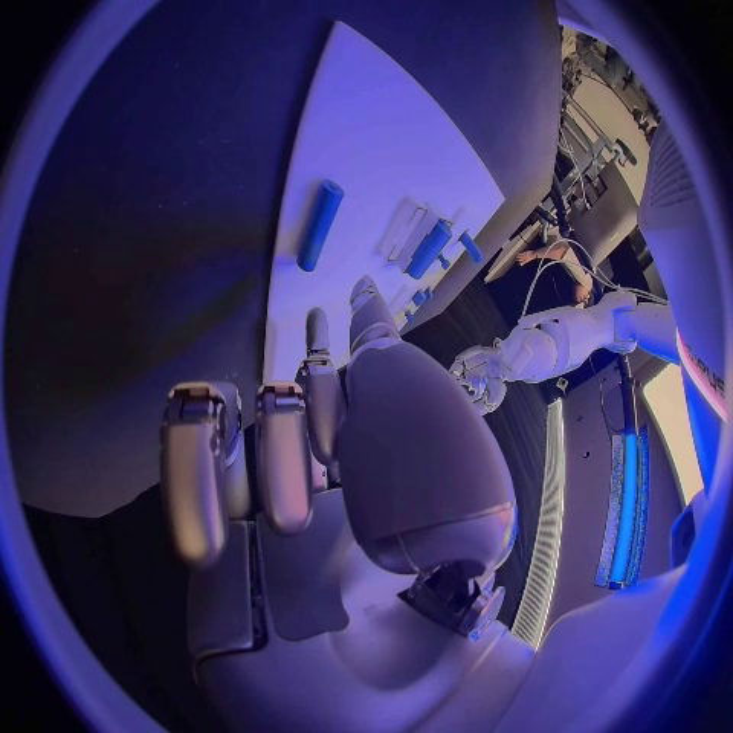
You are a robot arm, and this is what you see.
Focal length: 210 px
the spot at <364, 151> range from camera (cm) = 9.7
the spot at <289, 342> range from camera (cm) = 22.0
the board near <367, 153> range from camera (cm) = 9.9
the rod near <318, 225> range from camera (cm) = 10.7
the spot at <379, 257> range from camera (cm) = 20.3
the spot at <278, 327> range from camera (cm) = 18.5
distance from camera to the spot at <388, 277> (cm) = 25.2
